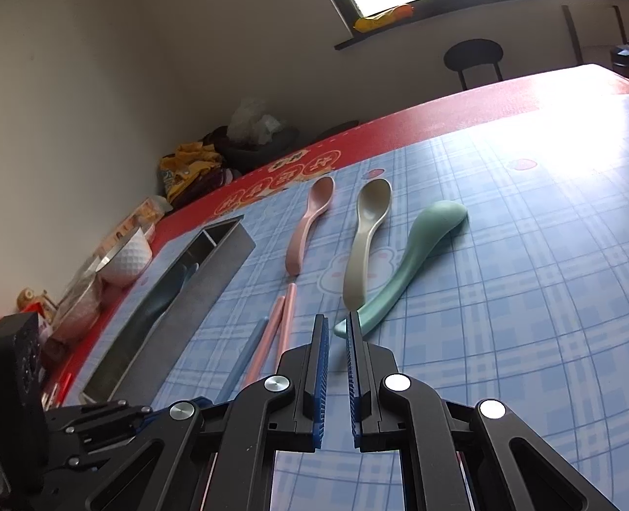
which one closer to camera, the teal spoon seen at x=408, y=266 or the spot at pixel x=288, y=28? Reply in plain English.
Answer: The nearer to the camera, of the teal spoon seen at x=408, y=266 and the spot at pixel x=288, y=28, is the teal spoon seen at x=408, y=266.
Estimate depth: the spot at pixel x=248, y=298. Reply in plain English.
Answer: The depth of the spot at pixel x=248, y=298 is 11.3 in.
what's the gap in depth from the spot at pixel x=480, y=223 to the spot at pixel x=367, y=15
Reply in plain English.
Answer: The spot at pixel x=367, y=15 is farther from the camera than the spot at pixel x=480, y=223 by 31.9 in.
